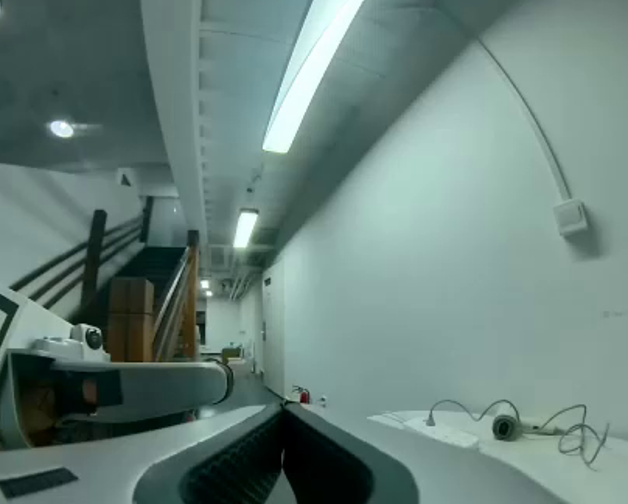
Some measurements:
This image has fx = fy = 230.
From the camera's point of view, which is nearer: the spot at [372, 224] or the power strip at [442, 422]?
The power strip at [442, 422].

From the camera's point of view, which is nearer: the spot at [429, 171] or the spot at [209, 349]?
The spot at [429, 171].

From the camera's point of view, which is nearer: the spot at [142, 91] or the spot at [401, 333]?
The spot at [401, 333].

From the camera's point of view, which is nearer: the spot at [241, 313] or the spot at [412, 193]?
The spot at [412, 193].

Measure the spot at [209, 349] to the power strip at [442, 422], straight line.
422 centimetres.

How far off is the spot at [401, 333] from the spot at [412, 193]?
69 centimetres.

